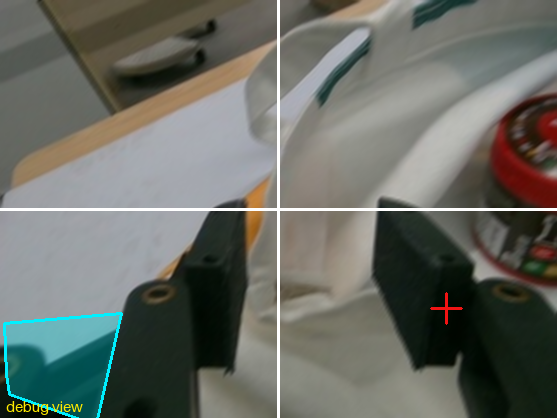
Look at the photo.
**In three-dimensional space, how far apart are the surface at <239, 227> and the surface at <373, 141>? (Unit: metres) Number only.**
0.126

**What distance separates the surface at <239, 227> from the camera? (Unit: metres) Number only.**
0.092

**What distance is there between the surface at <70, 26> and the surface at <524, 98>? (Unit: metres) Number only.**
1.311

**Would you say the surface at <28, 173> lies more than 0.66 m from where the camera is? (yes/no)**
No

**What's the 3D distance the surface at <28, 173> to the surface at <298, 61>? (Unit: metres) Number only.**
0.349

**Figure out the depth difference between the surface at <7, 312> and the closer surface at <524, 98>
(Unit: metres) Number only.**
0.078

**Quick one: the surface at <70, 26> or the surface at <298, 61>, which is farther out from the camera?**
surface at <70, 26>

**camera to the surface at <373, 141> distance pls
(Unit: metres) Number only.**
0.196

